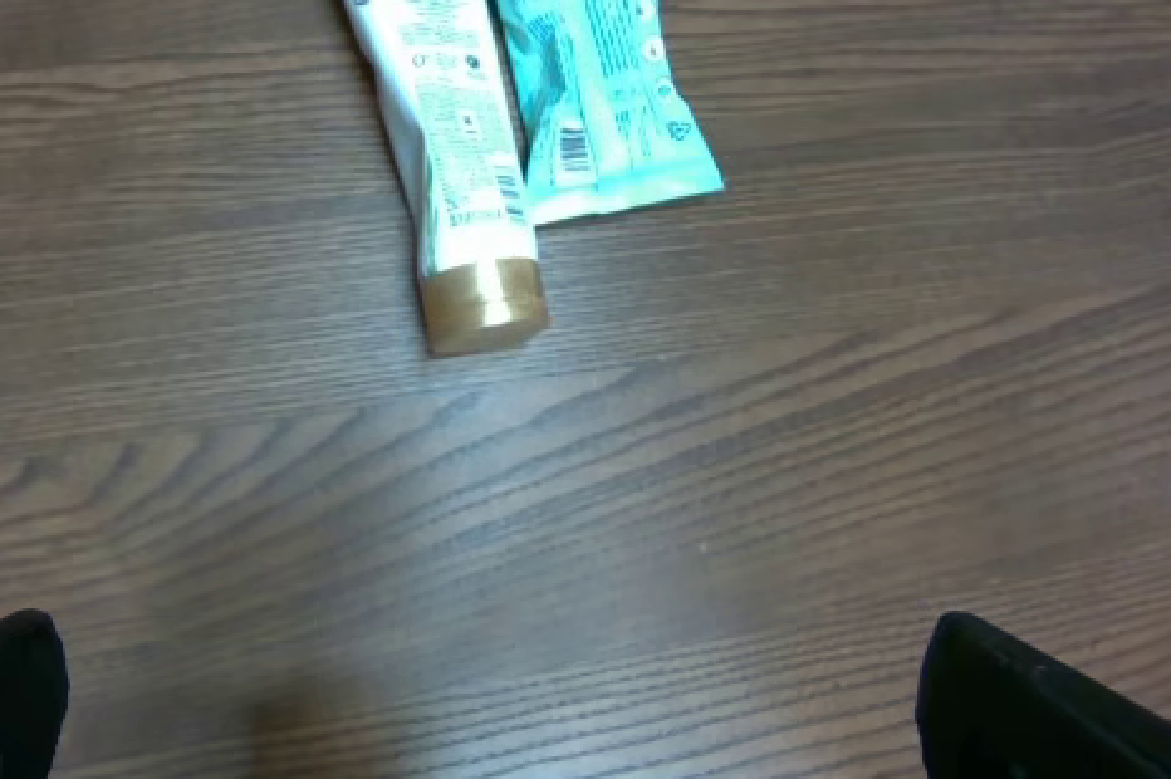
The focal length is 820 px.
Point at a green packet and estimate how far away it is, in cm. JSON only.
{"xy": [621, 157], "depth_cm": 33.9}
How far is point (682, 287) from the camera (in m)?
0.362
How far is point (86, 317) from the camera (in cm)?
33.4
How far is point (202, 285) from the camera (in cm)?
34.0
